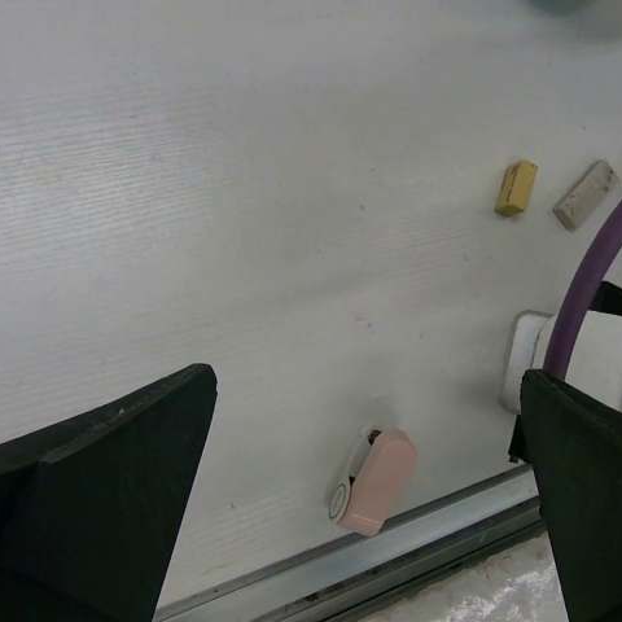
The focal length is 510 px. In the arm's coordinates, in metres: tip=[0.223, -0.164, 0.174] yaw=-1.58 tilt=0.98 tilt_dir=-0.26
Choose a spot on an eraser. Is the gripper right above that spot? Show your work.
Eraser: pixel (373, 482)
Spot straight below the gripper: (283, 360)
Offset right in the image ~ 0.046 m
Offset up in the image ~ -0.068 m
Image right, in the arm's axes = (cos(yaw), sin(yaw)) = (cos(-1.58), sin(-1.58)) = (-0.009, -1.000)
Image up, in the arm's axes = (-sin(yaw), cos(yaw)) = (1.000, -0.009)
Move = offset right * image right + offset up * image up = 0.046 * (-0.009, -1.000) + (-0.068) * (1.000, -0.009) = (-0.068, -0.045) m
Target = tip + move = (0.223, -0.164) + (-0.068, -0.045) = (0.155, -0.209) m
Distance to move = sqrt((-0.068)**2 + (-0.045)**2) = 0.082 m
Lined up (within 0.02 m)? 0.082 >= 0.02, so no
